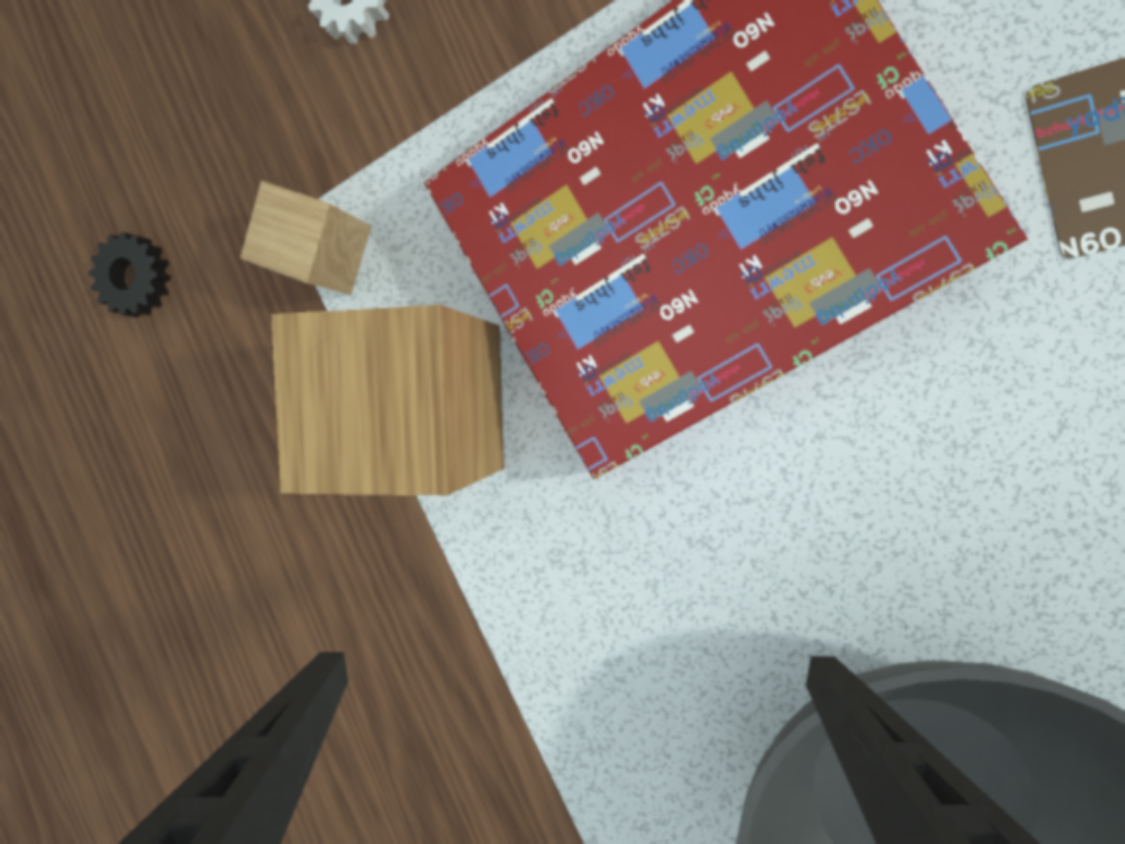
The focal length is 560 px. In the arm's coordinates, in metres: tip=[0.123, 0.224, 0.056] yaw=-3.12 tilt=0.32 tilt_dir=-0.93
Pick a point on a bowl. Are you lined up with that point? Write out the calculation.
Bowl: pixel (975, 727)
Where the gripper would land: (630, 519)
Gap right in the image ≈ 0.113 m
Gap up in the image ≈ -0.061 m
Image right, in the arm's axes = (cos(yaw), sin(yaw)) = (cos(-3.12), sin(-3.12)) = (-1.000, -0.022)
Image up, in the arm's axes = (-sin(yaw), cos(yaw)) = (0.022, -1.000)
Move = gap right * image right + gap up * image up = 0.113 * (-1.000, -0.022) + (-0.061) * (0.022, -1.000) = (-0.114, 0.059) m
Goal = tip + move = (0.123, 0.224) + (-0.114, 0.059) = (0.009, 0.283) m
Length of the move = sqrt((-0.114)^2 + 0.059^2) = 0.128 m
Lined up (within 0.02 m)? 0.128 >= 0.02, so no
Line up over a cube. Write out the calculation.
Cube: pixel (305, 239)
Where the gripper would land: (630, 519)
Gap right in the image ≈ -0.109 m
Gap up in the image ≈ 0.098 m
Image right, in the arm's axes = (cos(yaw), sin(yaw)) = (cos(-3.12), sin(-3.12)) = (-1.000, -0.022)
Image up, in the arm's axes = (-sin(yaw), cos(yaw)) = (0.022, -1.000)
Move = gap right * image right + gap up * image up = -0.109 * (-1.000, -0.022) + 0.098 * (0.022, -1.000) = (0.111, -0.096) m
Goal = tip + move = (0.123, 0.224) + (0.111, -0.096) = (0.234, 0.128) m
Length of the move = sqrt(0.111^2 + (-0.096)^2) = 0.147 m
Lined up already (within 0.02 m)? 0.147 >= 0.02, so no
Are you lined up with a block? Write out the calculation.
Block: pixel (386, 400)
Where the gripper would land: (630, 519)
Gap right in the image ≈ -0.065 m
Gap up in the image ≈ 0.043 m
Image right, in the arm's axes = (cos(yaw), sin(yaw)) = (cos(-3.12), sin(-3.12)) = (-1.000, -0.022)
Image up, in the arm's axes = (-sin(yaw), cos(yaw)) = (0.022, -1.000)
Move = gap right * image right + gap up * image up = -0.065 * (-1.000, -0.022) + 0.043 * (0.022, -1.000) = (0.066, -0.042) m
Goal = tip + move = (0.123, 0.224) + (0.066, -0.042) = (0.189, 0.182) m
Length of the move = sqrt(0.066^2 + (-0.042)^2) = 0.078 m
Lined up (within 0.02 m)? 0.078 >= 0.02, so no
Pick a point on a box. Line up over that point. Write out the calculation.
Box: pixel (716, 211)
Where the gripper would land: (630, 519)
Gap right in the image ≈ 0.027 m
Gap up in the image ≈ 0.101 m
Image right, in the arm's axes = (cos(yaw), sin(yaw)) = (cos(-3.12), sin(-3.12)) = (-1.000, -0.022)
Image up, in the arm's axes = (-sin(yaw), cos(yaw)) = (0.022, -1.000)
Move = gap right * image right + gap up * image up = 0.027 * (-1.000, -0.022) + 0.101 * (0.022, -1.000) = (-0.025, -0.102) m
Goal = tip + move = (0.123, 0.224) + (-0.025, -0.102) = (0.098, 0.122) m
Length of the move = sqrt((-0.025)^2 + (-0.102)^2) = 0.105 m
Lined up already (within 0.02 m)? 0.105 >= 0.02, so no
